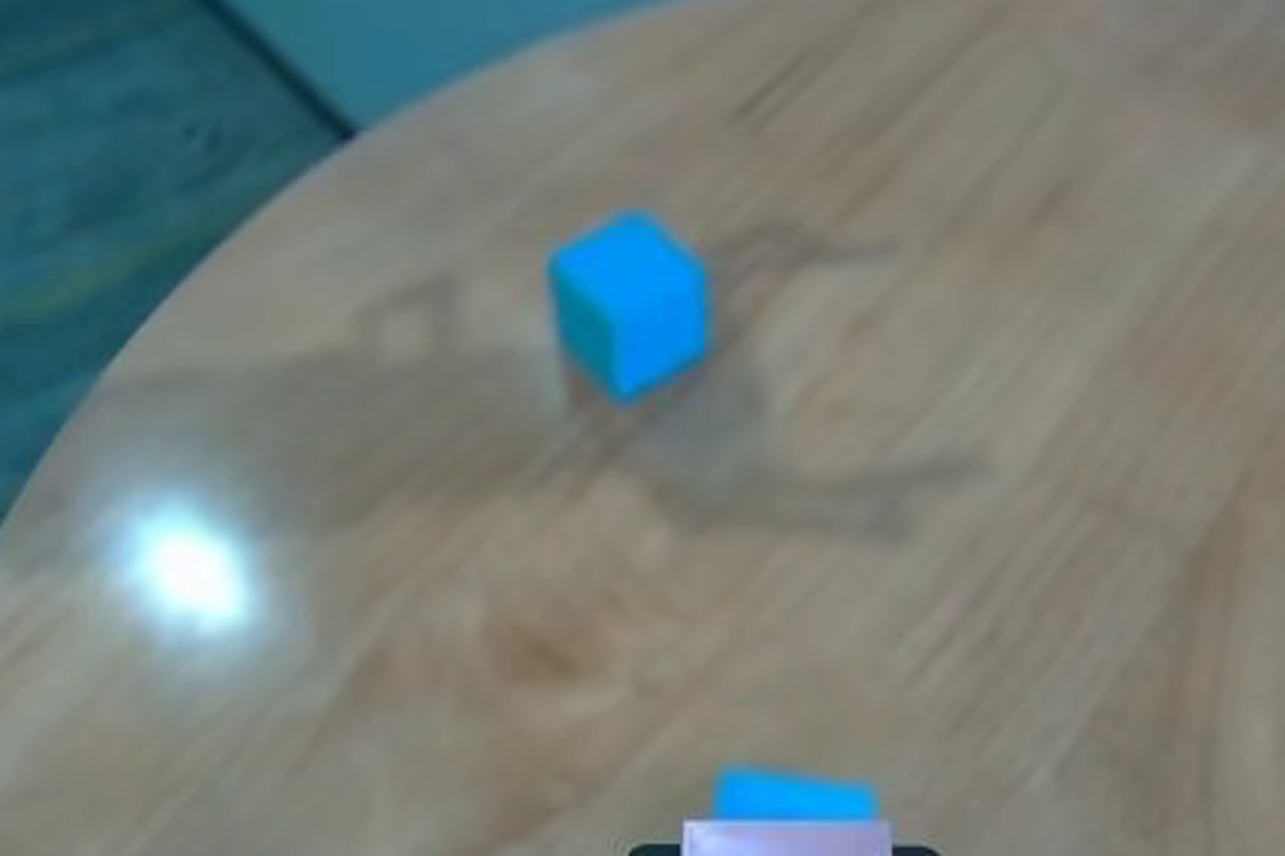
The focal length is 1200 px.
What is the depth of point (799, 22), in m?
0.424
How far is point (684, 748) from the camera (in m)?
0.266
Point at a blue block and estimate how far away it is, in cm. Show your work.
Pixel: (627, 285)
Edges: (591, 234), (672, 372)
Size in pixels = √((672 - 591)² + (372 - 234)²) = 160 px
True size ≈ 4.2 cm
Distance = focal length · true size / size in pixels = 1200 · 4.2 / 160 = 31.5 cm
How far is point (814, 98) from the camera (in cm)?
39.9
